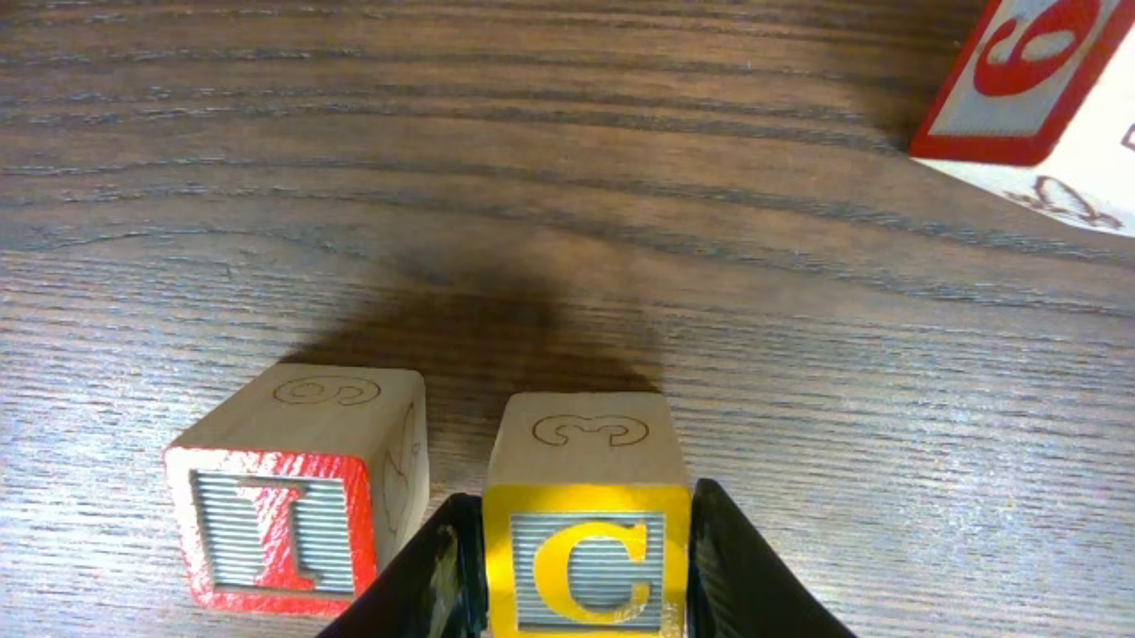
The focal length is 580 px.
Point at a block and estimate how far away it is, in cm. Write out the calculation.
Location: (589, 479)
Edges: (485, 515), (688, 515)
Size in the image = 688 - 485 = 203 px
Real size ~ 2.9 cm
Distance from the camera = focal length * real size / size in the image = 580 * 2.9 / 203 = 8.3 cm
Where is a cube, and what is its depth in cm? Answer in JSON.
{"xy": [1025, 132], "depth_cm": 6.8}
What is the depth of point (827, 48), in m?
0.09
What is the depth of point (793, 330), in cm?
10.3
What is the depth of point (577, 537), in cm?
8.4
